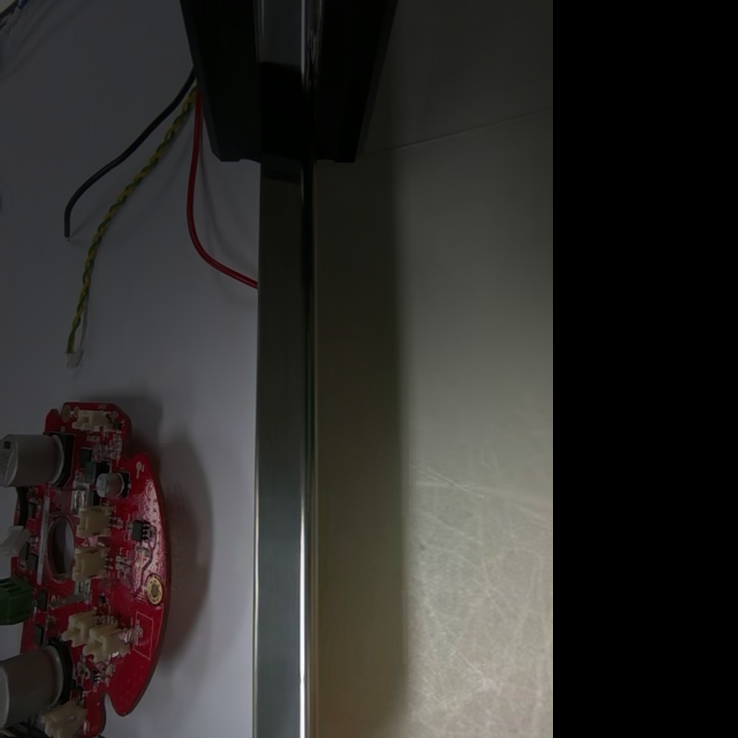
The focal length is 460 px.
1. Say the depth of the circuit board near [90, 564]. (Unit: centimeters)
14.4cm
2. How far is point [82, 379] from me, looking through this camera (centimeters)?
18.8cm
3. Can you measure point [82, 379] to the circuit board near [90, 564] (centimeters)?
7.6cm
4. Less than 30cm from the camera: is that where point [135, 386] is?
Yes
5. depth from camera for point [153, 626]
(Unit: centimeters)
13.3cm
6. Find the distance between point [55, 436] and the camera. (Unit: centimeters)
16.6cm
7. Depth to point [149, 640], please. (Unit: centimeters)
13.3cm
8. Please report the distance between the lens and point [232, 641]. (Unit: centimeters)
13.0cm
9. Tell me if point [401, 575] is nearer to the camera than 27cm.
Yes
